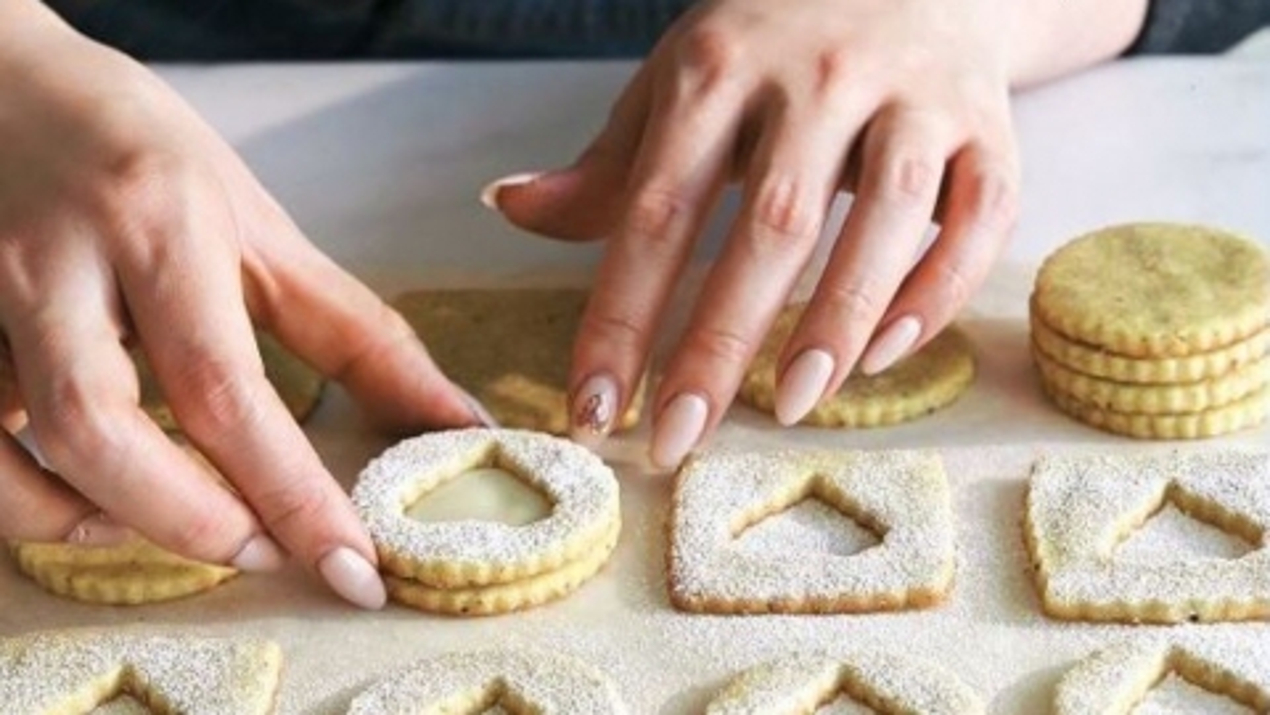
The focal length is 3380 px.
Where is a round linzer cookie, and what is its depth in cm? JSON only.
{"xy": [490, 544], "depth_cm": 72.9}
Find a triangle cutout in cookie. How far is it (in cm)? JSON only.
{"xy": [482, 493], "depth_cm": 75.3}
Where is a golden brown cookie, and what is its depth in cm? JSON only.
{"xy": [509, 350], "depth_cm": 81.8}
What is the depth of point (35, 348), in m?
0.715
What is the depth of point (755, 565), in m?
0.731
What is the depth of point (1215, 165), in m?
0.893
